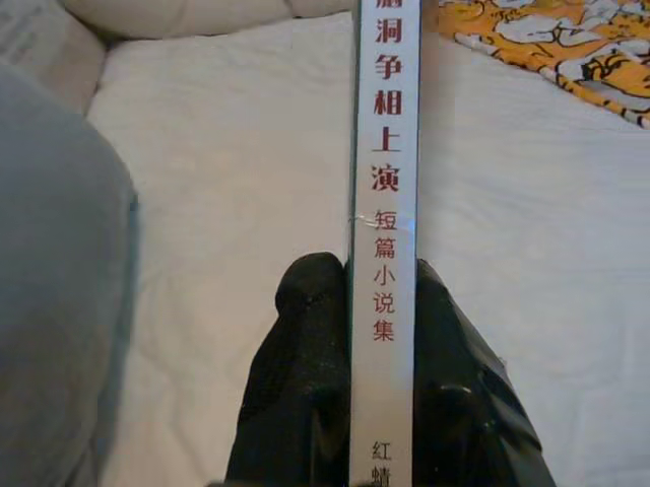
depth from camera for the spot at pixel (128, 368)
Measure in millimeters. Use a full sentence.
The spot at pixel (128, 368) is at a depth of 331 mm.
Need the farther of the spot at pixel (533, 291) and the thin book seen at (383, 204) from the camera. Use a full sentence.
For the spot at pixel (533, 291) versus the thin book seen at (383, 204), the deeper object is the spot at pixel (533, 291).
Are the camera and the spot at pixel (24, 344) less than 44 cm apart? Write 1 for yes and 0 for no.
1
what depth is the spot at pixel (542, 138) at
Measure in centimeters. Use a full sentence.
Measured from the camera, the spot at pixel (542, 138) is 57.6 cm away.
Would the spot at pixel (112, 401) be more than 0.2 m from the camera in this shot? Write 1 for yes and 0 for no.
1
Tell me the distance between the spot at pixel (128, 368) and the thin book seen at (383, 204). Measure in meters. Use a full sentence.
As the crow flies, the spot at pixel (128, 368) to the thin book seen at (383, 204) is 0.335 m.
